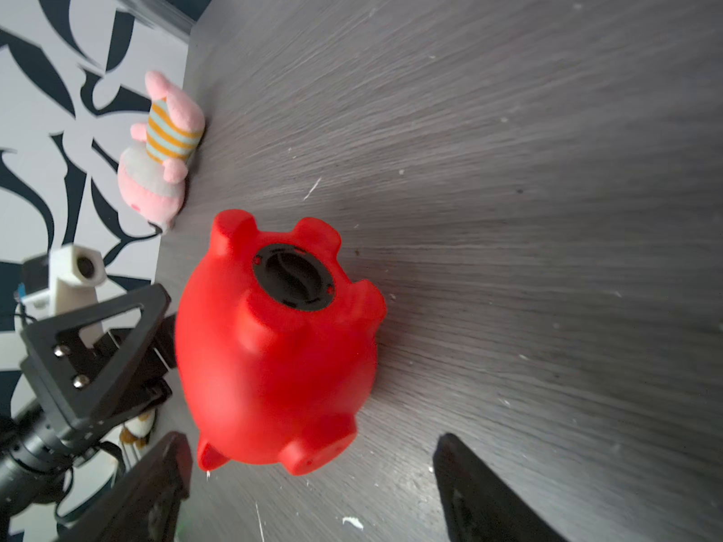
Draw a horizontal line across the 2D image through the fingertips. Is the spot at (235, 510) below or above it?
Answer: below
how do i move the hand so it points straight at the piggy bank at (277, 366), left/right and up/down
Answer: 19 mm to the left and 7 mm up
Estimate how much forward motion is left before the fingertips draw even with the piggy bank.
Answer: 25 mm
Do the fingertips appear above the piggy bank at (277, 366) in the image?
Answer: no
